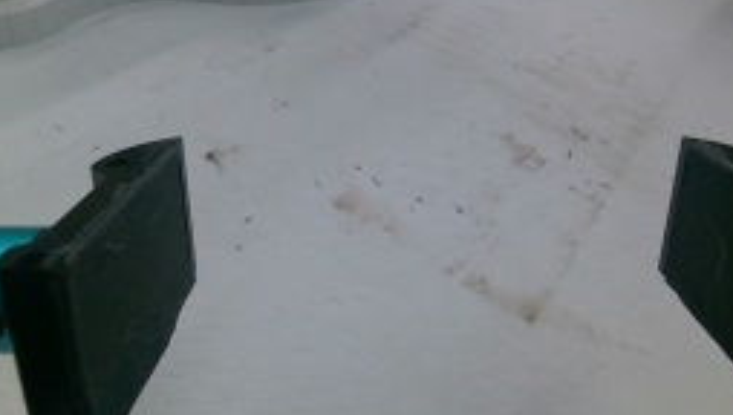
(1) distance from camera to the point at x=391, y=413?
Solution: Looks like 16.1 cm.
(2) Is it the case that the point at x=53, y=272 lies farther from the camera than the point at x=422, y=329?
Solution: No.
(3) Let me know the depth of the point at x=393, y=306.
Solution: Around 18.5 cm.
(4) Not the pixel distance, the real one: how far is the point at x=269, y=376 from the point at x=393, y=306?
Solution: The distance is about 4.1 cm.
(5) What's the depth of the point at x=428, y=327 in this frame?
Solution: 18.1 cm or so.
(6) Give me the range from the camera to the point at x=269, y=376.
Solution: Approximately 16.5 cm.
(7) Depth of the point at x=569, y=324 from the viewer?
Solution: Depth: 18.7 cm.
